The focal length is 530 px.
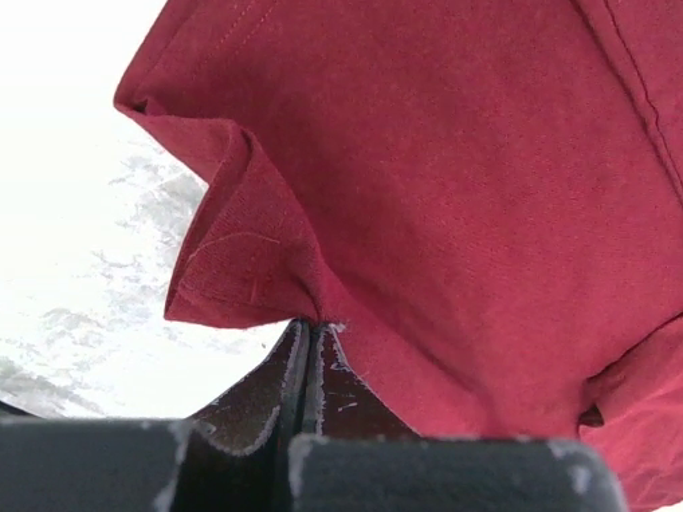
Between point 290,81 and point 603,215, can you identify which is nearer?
point 290,81

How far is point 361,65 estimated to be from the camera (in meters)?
0.206

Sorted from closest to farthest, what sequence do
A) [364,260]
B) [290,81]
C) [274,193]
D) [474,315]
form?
[274,193]
[290,81]
[364,260]
[474,315]

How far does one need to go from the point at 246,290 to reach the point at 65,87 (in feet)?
0.341

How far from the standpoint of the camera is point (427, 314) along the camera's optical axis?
292 mm

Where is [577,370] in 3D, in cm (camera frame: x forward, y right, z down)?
(35.4, 16.0, 7.8)

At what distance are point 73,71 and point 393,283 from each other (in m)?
0.171

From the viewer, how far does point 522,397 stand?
360 mm

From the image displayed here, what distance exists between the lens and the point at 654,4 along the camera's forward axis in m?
0.213

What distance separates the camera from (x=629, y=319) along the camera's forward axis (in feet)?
1.094

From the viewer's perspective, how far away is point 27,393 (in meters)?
0.270

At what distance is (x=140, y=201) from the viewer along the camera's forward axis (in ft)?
0.724

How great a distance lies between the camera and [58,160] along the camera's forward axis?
0.204m

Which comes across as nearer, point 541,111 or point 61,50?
point 61,50

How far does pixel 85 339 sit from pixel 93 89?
127mm

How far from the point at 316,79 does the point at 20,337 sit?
18.5cm

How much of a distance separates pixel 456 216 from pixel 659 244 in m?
0.131

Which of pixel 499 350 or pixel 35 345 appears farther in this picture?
pixel 499 350

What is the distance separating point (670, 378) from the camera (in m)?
0.349

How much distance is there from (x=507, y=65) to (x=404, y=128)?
0.049 meters

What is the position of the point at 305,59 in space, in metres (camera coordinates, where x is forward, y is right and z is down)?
(0.200, -0.014, -0.074)

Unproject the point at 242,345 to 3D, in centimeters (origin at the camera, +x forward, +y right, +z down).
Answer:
(28.0, -5.3, 4.8)

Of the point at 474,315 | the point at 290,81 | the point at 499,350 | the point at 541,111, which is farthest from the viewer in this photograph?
the point at 499,350
